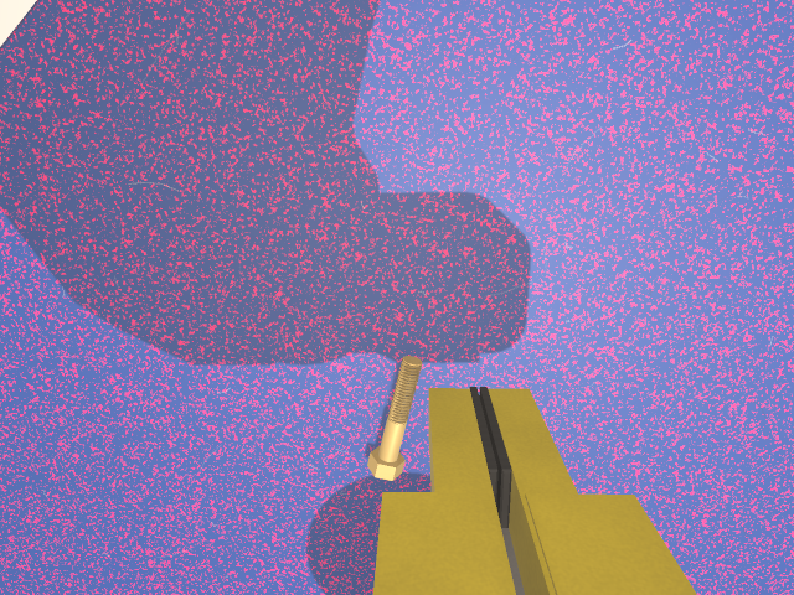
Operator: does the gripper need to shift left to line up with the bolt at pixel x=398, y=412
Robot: yes
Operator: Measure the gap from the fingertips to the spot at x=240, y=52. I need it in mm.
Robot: 139 millimetres
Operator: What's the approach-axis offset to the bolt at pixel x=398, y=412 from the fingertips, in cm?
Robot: 3.2 centimetres
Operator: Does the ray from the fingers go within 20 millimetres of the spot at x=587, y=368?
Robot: no
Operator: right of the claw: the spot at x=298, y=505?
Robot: no
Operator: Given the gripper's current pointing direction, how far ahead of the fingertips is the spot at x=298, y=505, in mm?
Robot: 42 millimetres
